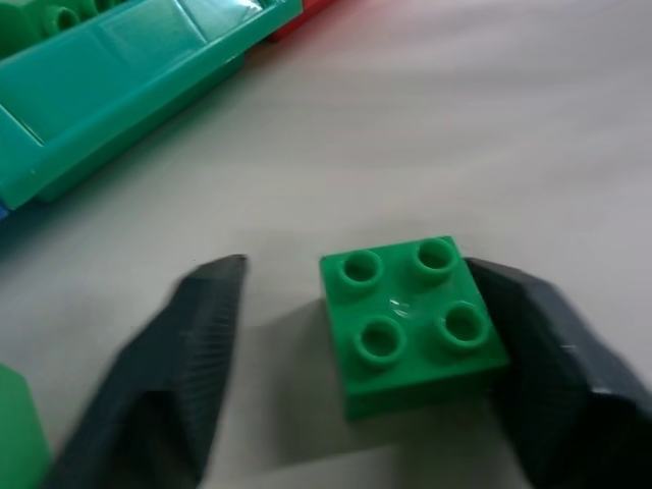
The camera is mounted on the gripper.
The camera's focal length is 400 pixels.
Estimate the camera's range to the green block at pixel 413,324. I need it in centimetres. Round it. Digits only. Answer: 8
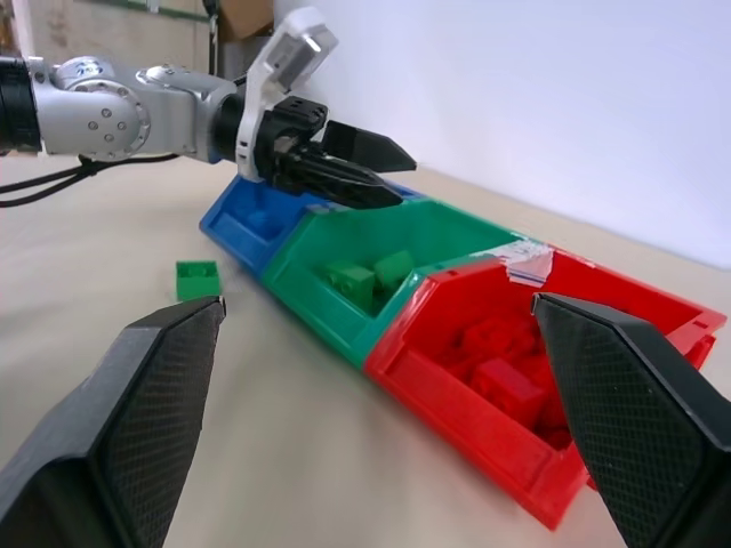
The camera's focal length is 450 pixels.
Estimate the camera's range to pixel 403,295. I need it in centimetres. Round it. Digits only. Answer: 27
